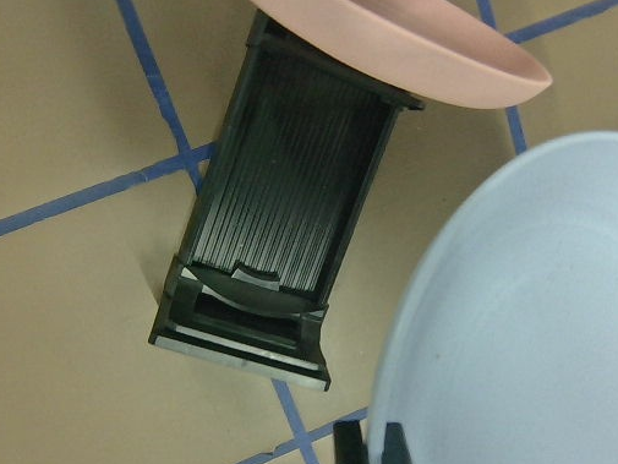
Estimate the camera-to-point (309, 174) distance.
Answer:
15.6 in
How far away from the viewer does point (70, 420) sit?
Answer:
16.2 in
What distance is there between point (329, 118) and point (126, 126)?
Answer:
5.4 in
